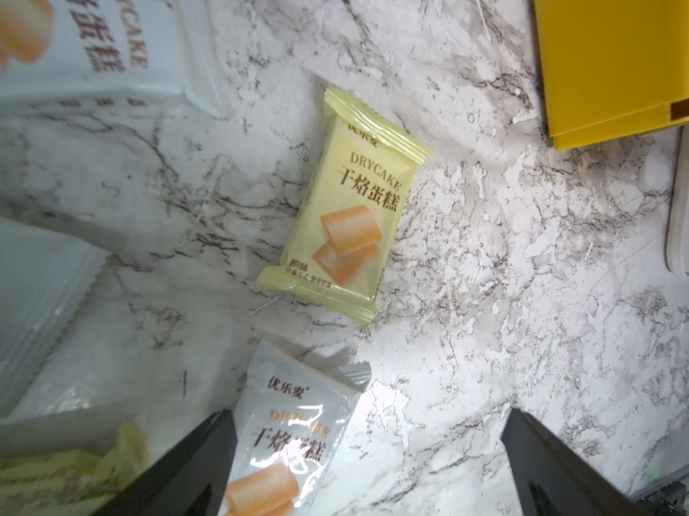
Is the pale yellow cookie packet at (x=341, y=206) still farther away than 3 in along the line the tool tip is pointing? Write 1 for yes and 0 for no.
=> 0
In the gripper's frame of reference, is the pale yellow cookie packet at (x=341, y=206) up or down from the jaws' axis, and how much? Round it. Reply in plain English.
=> Estimate: 2 in up.
